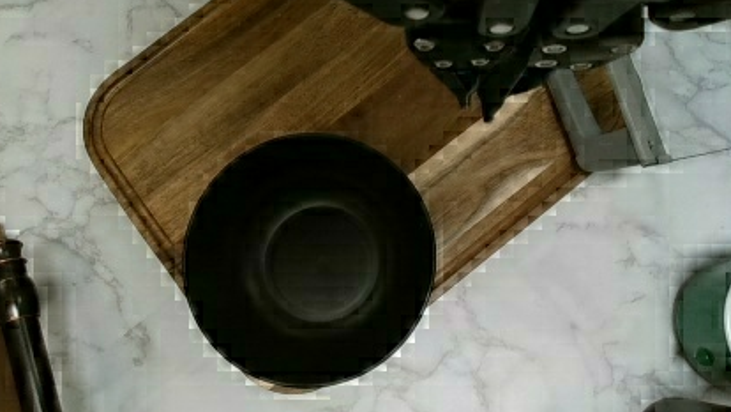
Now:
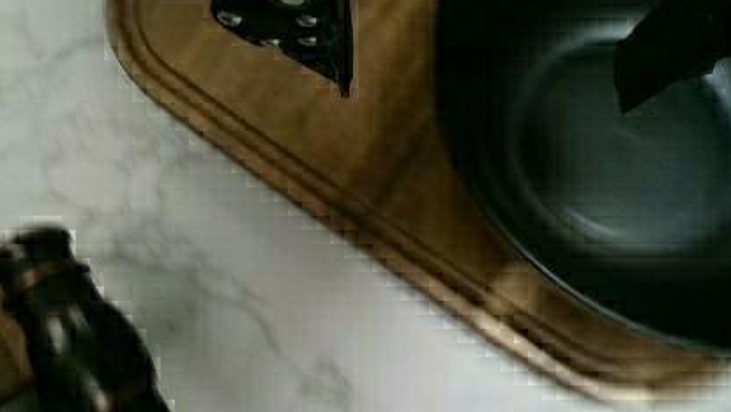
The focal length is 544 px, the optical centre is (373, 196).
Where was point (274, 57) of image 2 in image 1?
[166, 164]
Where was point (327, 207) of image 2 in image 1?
[160, 250]
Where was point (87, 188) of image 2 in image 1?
[54, 201]
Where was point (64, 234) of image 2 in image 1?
[20, 243]
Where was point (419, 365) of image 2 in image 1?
[184, 340]
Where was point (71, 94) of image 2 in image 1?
[59, 146]
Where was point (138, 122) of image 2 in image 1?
[89, 173]
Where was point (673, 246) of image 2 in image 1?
[314, 319]
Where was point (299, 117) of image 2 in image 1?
[164, 198]
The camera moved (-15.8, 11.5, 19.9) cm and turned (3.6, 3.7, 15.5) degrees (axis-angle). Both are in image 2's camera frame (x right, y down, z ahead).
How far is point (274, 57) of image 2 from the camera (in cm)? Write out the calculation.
Same point in image 1: (166, 164)
Lens distortion: small
Without the rotation = (166, 164) rotated by (-3.6, -3.7, -15.5) degrees = (128, 260)
Shift in y = 260 - 57 = 203 px
Pixels from centre = 260 - 196 = 64 px
Depth = (focal length · move down - pixels from centre · move ahead) / shift = (544 · 11.5 - 64 · 19.9) / 203 = (6256 - 1273.6) / 203 = 4982.4 / 203 = 24.5 cm
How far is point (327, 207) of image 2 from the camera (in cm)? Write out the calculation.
Same point in image 1: (160, 250)
Lens distortion: small
Without the rotation = (160, 250) rotated by (-3.6, -3.7, -15.5) degrees = (144, 349)
Shift in x = 144 - 327 = -183 px
Pixels from centre = 144 - 373 = -229 px
Depth = (focal length · move right - pixels from centre · move ahead) / shift = (544 · (-15.8) - (-229) · 19.9) / (-183) = (-8595.2 - (-4557.1)) / (-183) = -4038.1 / (-183) = 22.1 cm
